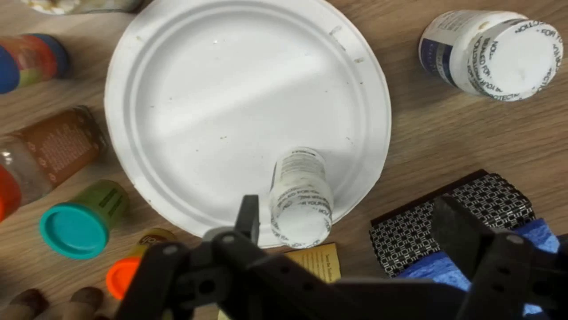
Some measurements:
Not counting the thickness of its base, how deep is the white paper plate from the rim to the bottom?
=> Approximately 1.9cm
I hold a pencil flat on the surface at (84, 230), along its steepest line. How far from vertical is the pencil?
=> Approximately 83 deg
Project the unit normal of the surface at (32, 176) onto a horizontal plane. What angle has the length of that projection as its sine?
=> Approximately 85 deg
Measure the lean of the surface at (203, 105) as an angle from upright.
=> Approximately 88 deg
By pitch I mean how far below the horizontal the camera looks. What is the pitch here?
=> Approximately 64 deg
